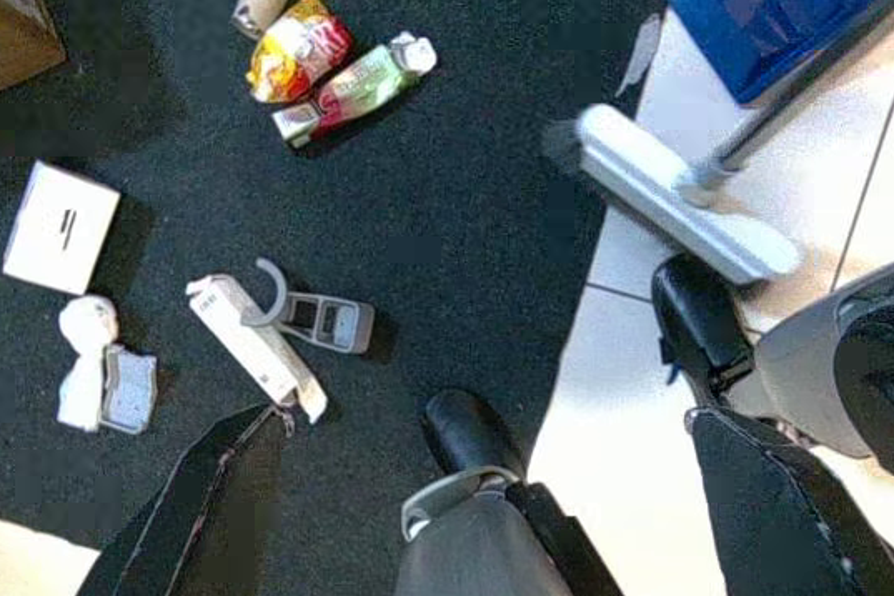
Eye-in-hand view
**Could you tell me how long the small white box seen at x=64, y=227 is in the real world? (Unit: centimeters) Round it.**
roughly 10 cm

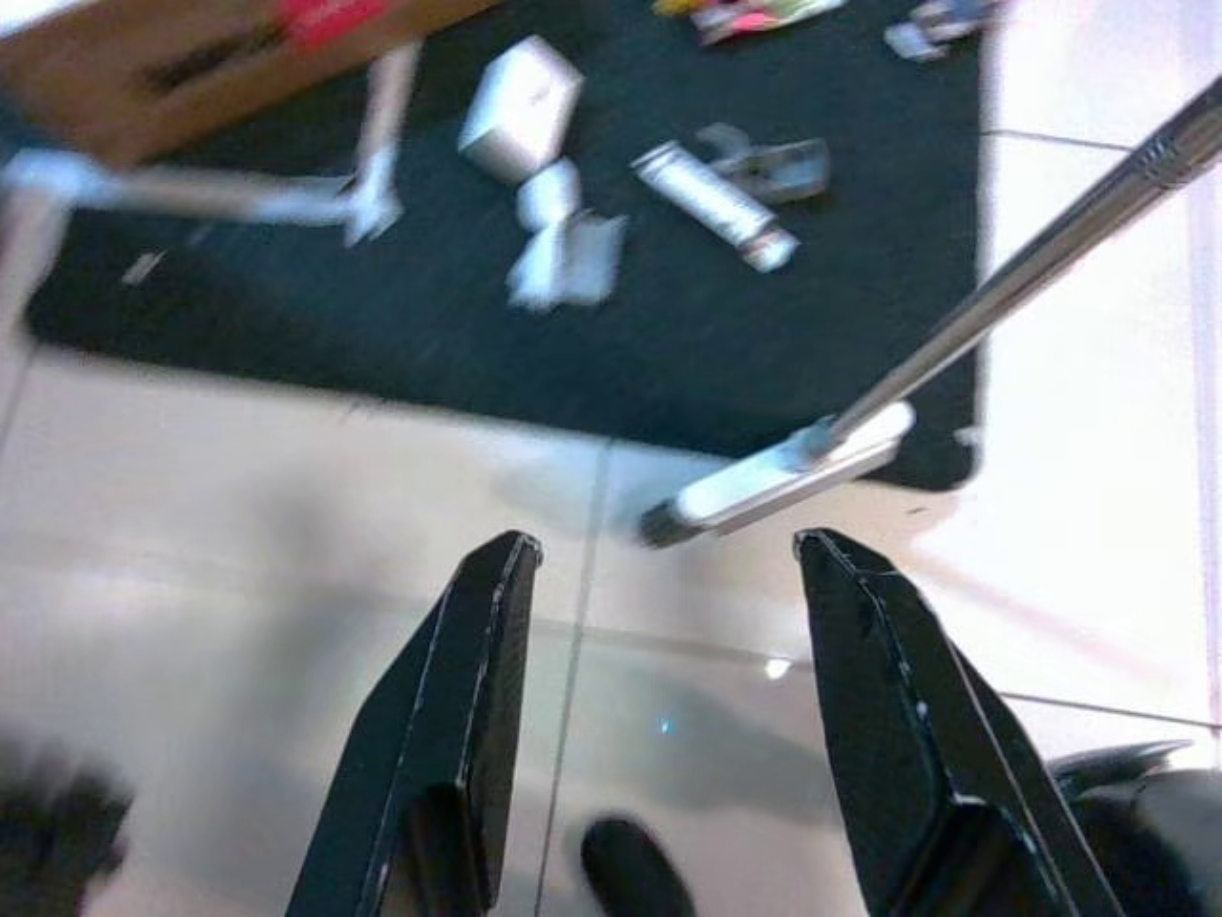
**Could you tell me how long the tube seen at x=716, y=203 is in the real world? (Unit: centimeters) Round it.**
roughly 18 cm

